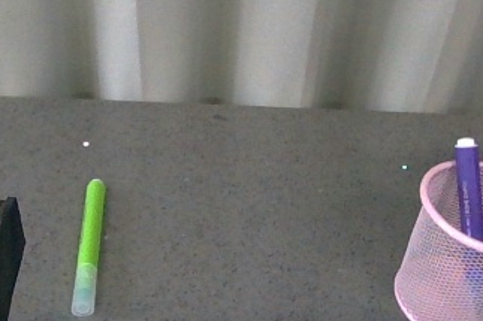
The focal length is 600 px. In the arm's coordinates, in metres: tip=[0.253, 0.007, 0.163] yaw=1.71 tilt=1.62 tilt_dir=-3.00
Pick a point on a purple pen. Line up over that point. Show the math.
Purple pen: at (467, 151)
Where the gripper would land: below the picture
Error right in the picture ≈ 0.174 m
Error up in the picture ≈ 0.258 m
Picture right, in the arm's axes = (cos(yaw), sin(yaw)) = (cos(1.71), sin(1.71)) = (-0.139, 0.990)
Picture up, in the arm's axes = (-sin(yaw), cos(yaw)) = (-0.990, -0.139)
Move = error right × picture right + error up × picture up = 0.174 × (-0.139, 0.990) + 0.258 × (-0.990, -0.139) = (-0.280, 0.136) m
Goal = tip + move = (0.253, 0.007) + (-0.280, 0.136) = (-0.027, 0.143) m
Distance to move = √((-0.280)² + 0.136²) = 0.311 m
Lined up already (within 0.02 m)? 0.311 ≥ 0.02, so no
